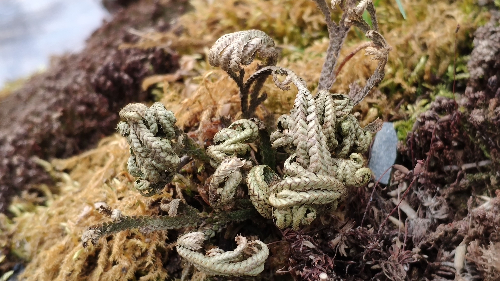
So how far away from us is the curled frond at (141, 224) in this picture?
57 mm
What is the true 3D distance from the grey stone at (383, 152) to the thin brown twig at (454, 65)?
19 mm
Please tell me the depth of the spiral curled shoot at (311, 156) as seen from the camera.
51 mm
